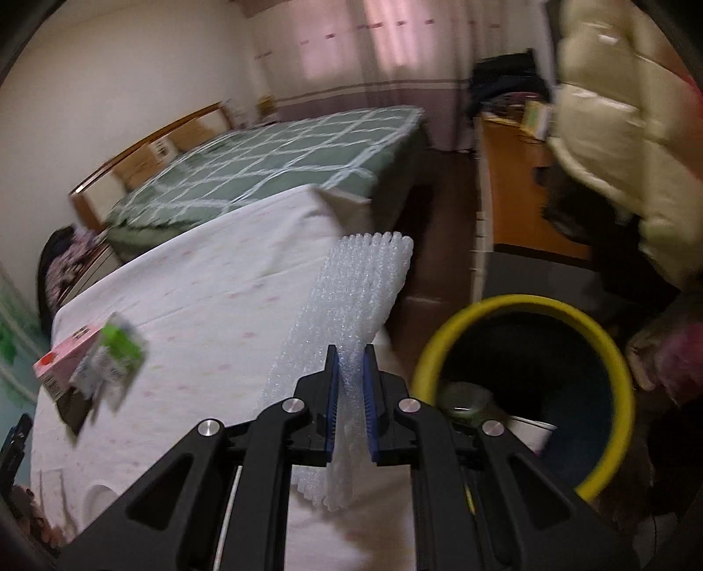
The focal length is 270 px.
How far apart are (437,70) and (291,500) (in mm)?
2946

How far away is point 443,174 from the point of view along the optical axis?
7.131 feet

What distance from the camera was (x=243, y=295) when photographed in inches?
10.52

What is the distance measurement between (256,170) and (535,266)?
4.021ft

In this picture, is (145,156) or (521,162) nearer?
(521,162)

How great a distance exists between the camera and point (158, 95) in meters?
1.616

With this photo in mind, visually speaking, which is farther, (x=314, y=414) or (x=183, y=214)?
(x=183, y=214)

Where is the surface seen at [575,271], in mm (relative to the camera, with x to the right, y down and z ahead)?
(504, -35, 439)

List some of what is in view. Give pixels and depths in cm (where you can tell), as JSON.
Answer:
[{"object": "milk carton", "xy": [66, 365]}, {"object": "spotted sheet", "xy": [211, 281], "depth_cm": 29.4}, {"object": "bubble wrap", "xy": [352, 316], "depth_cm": 16.1}, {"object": "yellow-rimmed bin", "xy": [523, 395], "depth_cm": 28.6}]

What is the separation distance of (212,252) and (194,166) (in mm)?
2003

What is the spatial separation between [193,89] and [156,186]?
1.419 m

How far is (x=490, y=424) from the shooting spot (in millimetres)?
65

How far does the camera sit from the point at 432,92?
203.1 cm

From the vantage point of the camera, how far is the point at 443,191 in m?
1.971

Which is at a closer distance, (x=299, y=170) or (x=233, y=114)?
(x=299, y=170)

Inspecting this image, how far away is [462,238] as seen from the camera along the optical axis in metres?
1.540

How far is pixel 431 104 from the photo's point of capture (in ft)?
6.940

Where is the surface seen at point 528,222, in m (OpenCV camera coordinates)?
(0.437, -0.156, 0.535)
